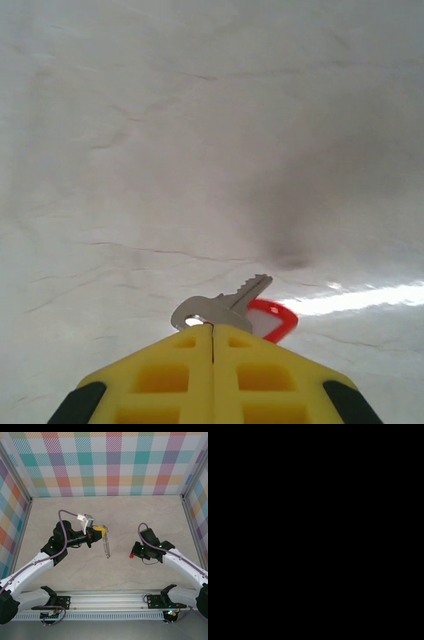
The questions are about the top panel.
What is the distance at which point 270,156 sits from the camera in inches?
5.79

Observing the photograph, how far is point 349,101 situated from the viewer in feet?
0.43

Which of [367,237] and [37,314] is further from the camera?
[37,314]

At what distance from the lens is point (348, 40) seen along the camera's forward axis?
0.420 feet

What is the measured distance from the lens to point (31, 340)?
0.22 meters

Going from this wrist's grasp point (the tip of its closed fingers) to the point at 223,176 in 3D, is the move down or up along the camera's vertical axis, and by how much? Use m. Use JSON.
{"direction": "up", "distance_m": 0.051}

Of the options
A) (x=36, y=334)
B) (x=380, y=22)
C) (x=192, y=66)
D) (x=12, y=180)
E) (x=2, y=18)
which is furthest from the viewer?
(x=36, y=334)

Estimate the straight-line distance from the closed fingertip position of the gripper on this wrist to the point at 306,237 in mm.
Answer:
74

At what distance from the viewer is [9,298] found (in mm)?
222

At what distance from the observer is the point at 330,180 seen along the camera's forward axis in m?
0.14

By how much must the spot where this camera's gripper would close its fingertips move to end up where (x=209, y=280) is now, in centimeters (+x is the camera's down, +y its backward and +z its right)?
(-0.2, -7.8, -0.1)

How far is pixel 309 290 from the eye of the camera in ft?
0.51

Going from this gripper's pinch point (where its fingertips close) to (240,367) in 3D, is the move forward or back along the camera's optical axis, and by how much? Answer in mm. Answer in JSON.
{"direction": "back", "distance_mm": 22}

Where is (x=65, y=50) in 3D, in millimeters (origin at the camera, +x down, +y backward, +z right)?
(-79, -167, -71)

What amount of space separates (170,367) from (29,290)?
0.586 ft

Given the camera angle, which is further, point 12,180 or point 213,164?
point 12,180

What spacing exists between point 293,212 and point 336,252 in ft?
0.08

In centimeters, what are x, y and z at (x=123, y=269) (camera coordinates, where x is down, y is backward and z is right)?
(3.1, -18.6, -4.8)

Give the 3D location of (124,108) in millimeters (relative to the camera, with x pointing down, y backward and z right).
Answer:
(-49, -164, -42)

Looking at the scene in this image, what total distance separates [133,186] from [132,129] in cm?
2.8

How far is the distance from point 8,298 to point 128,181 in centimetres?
12.6

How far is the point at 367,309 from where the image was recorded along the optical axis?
148 mm

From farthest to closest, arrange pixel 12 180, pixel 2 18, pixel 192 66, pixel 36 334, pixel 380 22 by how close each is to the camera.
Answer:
1. pixel 36 334
2. pixel 12 180
3. pixel 2 18
4. pixel 192 66
5. pixel 380 22

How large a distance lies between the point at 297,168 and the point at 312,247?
3.5 centimetres

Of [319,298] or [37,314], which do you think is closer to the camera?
[319,298]

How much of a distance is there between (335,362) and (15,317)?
197 millimetres

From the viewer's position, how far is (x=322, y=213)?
0.15m
